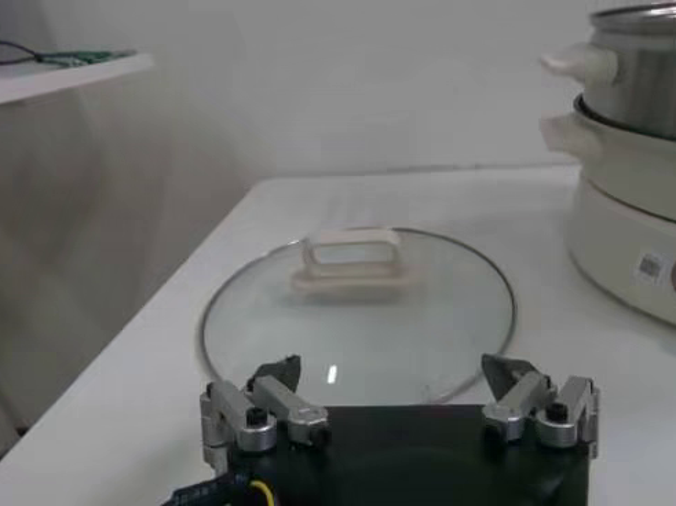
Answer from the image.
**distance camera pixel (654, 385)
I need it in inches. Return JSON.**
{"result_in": 11.6}

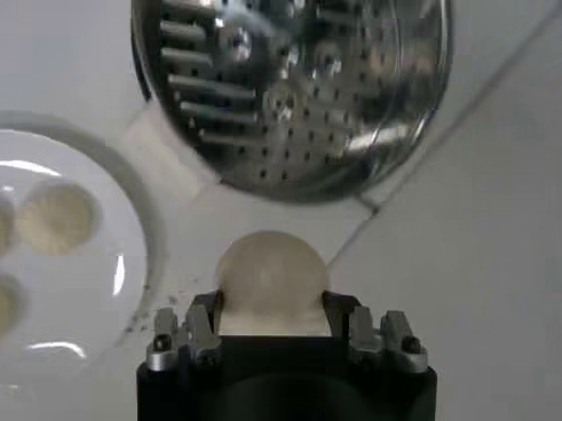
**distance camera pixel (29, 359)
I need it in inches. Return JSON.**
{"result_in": 19.0}

